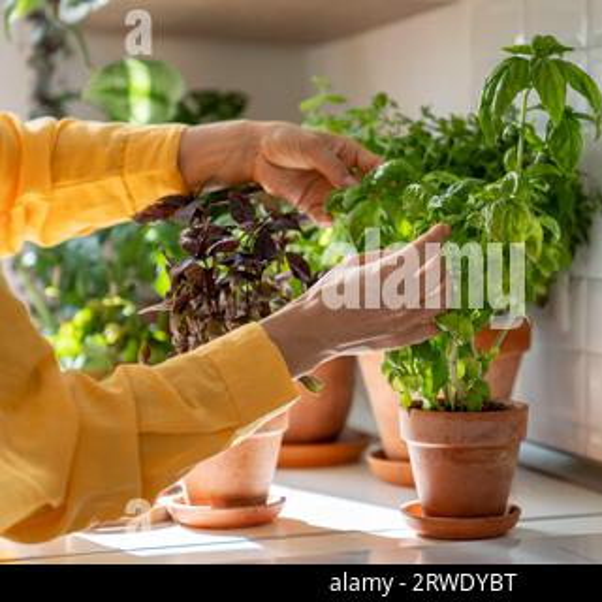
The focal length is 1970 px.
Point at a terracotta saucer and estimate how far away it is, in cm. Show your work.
Position in the image: (459, 523)
Edges: (407, 522), (516, 523)
Span in pixels = sqrt((516 - 407)^2 + (523 - 522)^2) = 109 px
Actual span ≈ 10.6 cm
Depth = focal length * actual span / span in pixels = 1970 * 10.6 / 109 = 191.6 cm
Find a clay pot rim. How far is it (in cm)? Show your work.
Position in the image: (465, 427)
Edges: (399, 431), (525, 426)
Span in pixels = sqrt((525 - 399)^2 + (431 - 426)^2) = 126 px
Actual span ≈ 12.2 cm
Depth = focal length * actual span / span in pixels = 1970 * 12.2 / 126 = 190.7 cm
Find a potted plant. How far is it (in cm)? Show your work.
Position in the image: (484, 217)
Edges: (435, 533), (537, 36)
Span in pixels = sqrt((537 - 435)^2 + (533 - 36)^2) = 507 px
Actual span ≈ 49.1 cm
Depth = focal length * actual span / span in pixels = 1970 * 49.1 / 507 = 190.8 cm
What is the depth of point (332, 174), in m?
1.987
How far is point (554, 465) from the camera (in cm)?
221.9
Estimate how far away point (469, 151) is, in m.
2.091
